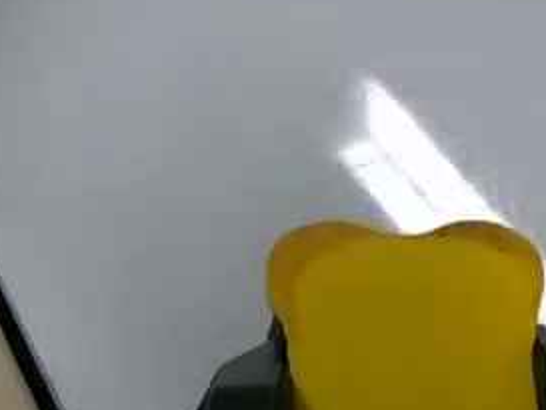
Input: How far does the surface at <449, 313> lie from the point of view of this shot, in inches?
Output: 3.5 in.
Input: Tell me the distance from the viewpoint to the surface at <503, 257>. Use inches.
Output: 3.7 in.
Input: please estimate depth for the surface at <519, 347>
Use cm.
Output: 8.8 cm.
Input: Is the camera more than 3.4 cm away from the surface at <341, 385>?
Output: Yes.
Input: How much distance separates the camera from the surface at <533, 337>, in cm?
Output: 9.0 cm.
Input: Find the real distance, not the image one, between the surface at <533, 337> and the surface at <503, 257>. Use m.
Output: 0.010 m.
